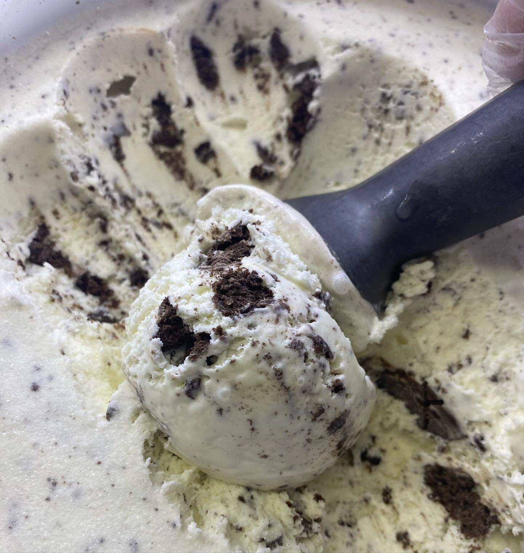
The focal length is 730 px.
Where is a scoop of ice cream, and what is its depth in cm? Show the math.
Pixel: (246, 358)
Edge pixels: (198, 221), (304, 480)
Apparent size = sqrt((304 - 198)^2 + (480 - 221)^2) = 280 px
Actual size: about 6.2 cm
Distance = focal length * actual size / apparent size = 730 * 6.2 / 280 = 16.2 cm
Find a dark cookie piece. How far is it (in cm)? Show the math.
Pixel: (415, 399)
Edge pixels: (364, 360), (463, 437)
Apparent size = sqrt((463 - 364)^2 + (437 - 360)^2) = 125 px
Actual size: about 3.3 cm
Distance = focal length * actual size / apparent size = 730 * 3.3 / 125 = 19.3 cm
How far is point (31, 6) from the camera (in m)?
0.198
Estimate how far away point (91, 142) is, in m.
0.199
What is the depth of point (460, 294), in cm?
19.0
